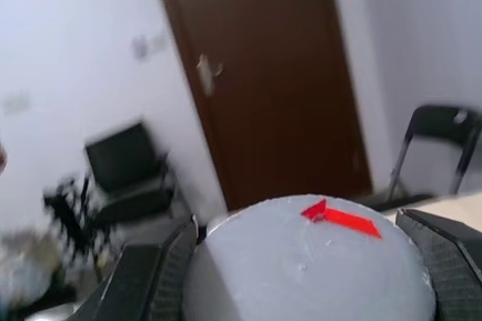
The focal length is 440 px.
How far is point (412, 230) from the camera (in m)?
0.10
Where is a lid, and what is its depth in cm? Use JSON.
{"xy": [309, 306], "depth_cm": 7.6}
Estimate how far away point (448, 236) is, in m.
0.08
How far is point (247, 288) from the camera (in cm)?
8.1
